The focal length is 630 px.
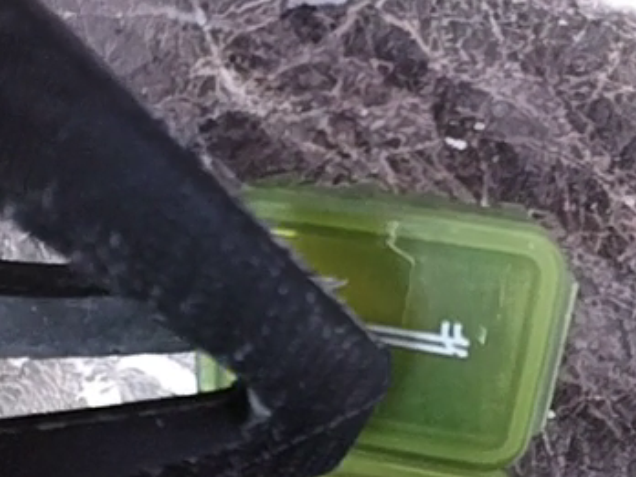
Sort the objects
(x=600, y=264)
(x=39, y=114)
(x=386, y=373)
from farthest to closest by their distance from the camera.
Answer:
1. (x=600, y=264)
2. (x=386, y=373)
3. (x=39, y=114)

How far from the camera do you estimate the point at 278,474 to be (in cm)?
5.8

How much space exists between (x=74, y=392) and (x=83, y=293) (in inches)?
2.37

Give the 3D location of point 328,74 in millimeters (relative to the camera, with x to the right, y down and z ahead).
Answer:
(2, -29, 110)

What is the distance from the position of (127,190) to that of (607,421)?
0.317ft

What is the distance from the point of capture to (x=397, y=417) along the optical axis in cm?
7.0

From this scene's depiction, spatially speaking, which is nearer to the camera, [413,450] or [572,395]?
[413,450]

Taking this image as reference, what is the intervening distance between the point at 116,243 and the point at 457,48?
0.272ft

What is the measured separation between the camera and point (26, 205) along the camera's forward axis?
1.28 inches

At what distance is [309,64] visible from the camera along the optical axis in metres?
0.11

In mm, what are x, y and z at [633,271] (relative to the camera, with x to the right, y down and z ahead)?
(54, 5, 98)

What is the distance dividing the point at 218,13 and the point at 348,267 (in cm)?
6.8

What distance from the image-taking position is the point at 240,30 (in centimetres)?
11.3

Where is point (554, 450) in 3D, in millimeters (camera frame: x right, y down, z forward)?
(43, 38, 103)

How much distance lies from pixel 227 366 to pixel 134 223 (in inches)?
0.64

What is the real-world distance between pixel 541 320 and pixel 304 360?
0.03m

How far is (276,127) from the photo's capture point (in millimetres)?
113

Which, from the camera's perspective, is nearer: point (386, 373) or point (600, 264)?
point (386, 373)

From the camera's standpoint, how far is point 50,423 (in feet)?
0.17

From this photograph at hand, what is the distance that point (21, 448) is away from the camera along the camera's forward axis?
47 millimetres

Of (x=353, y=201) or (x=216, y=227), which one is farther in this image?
(x=353, y=201)

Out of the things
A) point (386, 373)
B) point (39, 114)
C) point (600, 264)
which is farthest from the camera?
point (600, 264)

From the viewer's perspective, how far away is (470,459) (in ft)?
0.22
